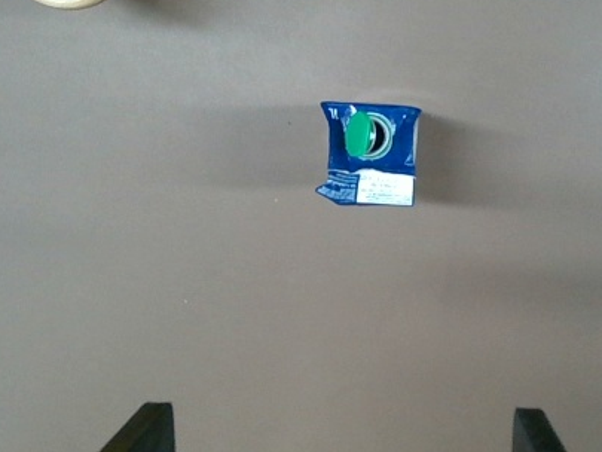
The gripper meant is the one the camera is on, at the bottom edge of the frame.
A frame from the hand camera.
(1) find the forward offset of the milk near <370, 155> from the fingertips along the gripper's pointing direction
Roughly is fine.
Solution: approximately 25 centimeters
